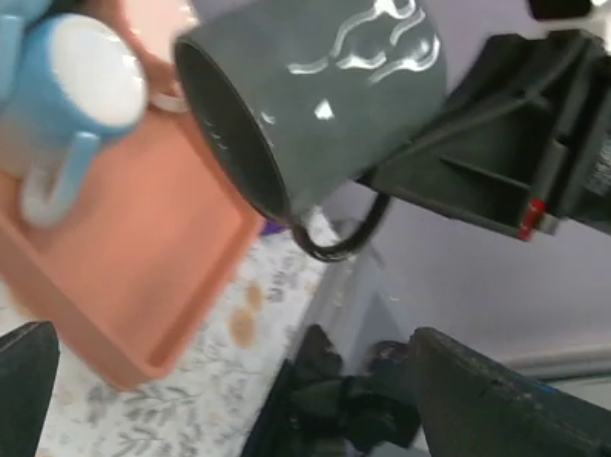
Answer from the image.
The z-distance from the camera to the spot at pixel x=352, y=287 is 77 cm.
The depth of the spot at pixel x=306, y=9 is 23 cm.
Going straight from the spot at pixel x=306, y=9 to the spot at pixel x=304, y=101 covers 4 cm.
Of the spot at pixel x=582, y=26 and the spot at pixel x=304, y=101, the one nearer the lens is the spot at pixel x=304, y=101.
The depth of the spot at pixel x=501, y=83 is 32 cm.
